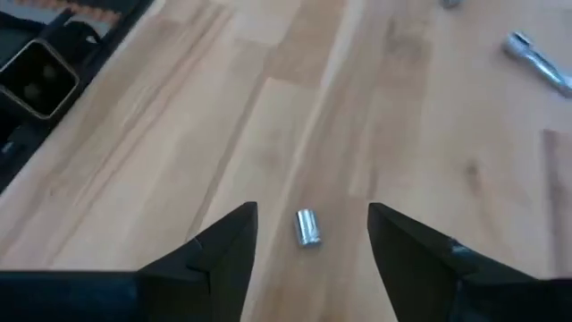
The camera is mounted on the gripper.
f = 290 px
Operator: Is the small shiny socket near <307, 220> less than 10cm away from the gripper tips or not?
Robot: Yes
